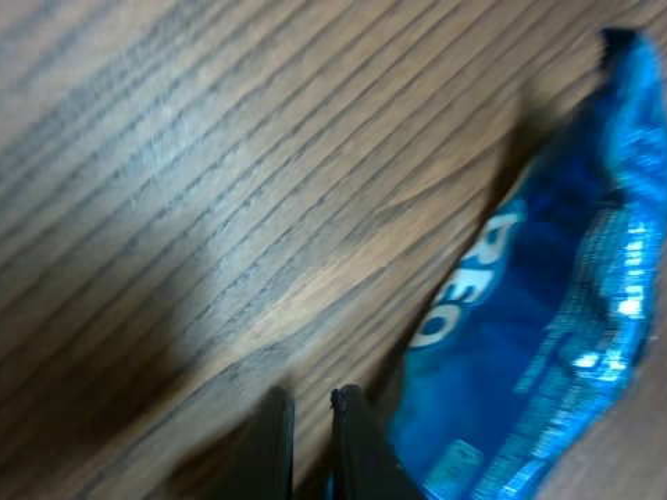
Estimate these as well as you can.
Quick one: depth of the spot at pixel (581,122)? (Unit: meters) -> 0.136
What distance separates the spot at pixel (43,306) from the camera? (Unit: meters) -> 0.104
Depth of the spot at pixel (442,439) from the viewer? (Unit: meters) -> 0.109
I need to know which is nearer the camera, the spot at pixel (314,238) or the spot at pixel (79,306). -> spot at pixel (79,306)
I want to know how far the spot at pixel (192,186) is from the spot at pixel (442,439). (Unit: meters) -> 0.090
